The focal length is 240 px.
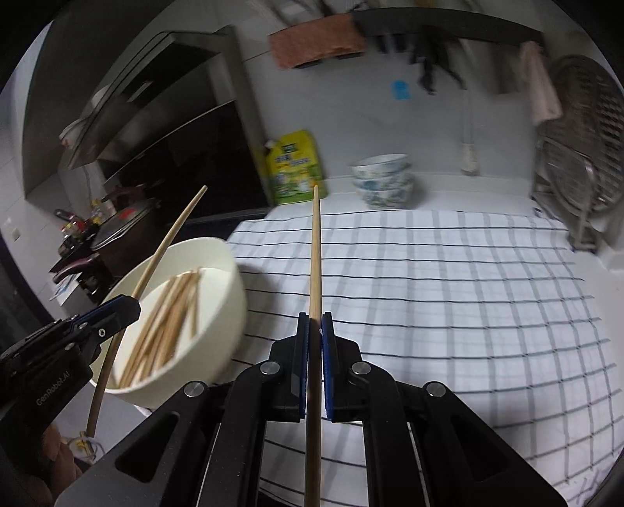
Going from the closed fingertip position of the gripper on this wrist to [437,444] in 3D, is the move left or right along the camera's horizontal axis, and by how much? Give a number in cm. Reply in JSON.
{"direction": "right", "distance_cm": 3.3}

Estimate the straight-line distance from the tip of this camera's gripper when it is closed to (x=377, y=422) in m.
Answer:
0.078

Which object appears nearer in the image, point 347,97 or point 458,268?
point 458,268

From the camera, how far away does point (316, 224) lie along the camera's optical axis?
17.9 cm

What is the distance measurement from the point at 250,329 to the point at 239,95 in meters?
0.490

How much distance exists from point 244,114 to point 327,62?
0.218 meters

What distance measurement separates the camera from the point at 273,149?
0.539 m

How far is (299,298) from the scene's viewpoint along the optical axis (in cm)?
32.1

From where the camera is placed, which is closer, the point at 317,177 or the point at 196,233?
the point at 317,177

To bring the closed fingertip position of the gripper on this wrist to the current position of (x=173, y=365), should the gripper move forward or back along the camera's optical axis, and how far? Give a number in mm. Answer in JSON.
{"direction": "forward", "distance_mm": 46}

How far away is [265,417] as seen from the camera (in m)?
0.061

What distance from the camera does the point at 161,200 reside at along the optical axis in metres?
0.685

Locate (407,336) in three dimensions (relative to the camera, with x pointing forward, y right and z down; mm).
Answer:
(236, 101, 76)

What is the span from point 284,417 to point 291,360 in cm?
2.4

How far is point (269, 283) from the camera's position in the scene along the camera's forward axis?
35.8cm

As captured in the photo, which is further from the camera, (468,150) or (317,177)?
(317,177)

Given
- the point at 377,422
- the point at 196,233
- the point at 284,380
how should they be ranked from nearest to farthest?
1. the point at 377,422
2. the point at 284,380
3. the point at 196,233

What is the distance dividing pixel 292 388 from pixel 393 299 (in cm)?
23.3

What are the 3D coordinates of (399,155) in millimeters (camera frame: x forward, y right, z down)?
(426, 175, -225)

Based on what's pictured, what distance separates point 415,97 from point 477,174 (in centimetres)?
21.9

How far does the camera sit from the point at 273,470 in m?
0.150

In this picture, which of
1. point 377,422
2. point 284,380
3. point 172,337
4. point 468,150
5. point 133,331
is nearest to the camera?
point 377,422

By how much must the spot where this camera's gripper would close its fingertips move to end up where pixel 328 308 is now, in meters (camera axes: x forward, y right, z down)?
(0.165, 0.017, 0.016)

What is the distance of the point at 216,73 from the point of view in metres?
0.371

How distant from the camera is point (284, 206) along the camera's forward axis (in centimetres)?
58.0

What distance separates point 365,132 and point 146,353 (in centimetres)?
57.6

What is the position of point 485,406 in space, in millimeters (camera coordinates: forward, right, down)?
(149, 158, 128)
